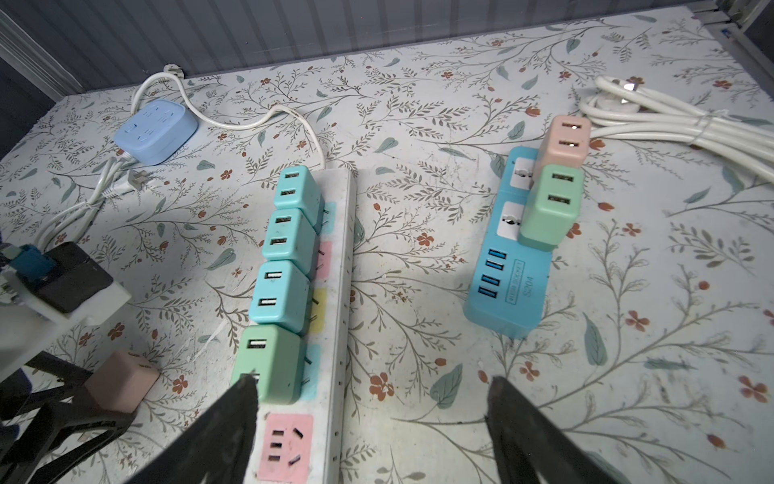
Question: Would a small rightward step of the gripper, as seen by the wrist camera, shrink its side-to-side gap to the pink plug near (x=121, y=384)?
Answer: no

Question: Sliding the pink plug near (x=121, y=384) away from the blue strip near (x=508, y=285)? Push it right or left, as the camera sees it?
Answer: left

Question: Tapping the blue strip near (x=508, y=285) on its right side as the camera sees it: will that move the blue strip near (x=508, y=285) away from the white power strip near (x=341, y=293)?
Answer: no

Question: With scissors working up from the picture's bottom, which of the pink plug near (x=121, y=384) or the white power strip near (x=341, y=293) do they reach first?
Answer: the pink plug

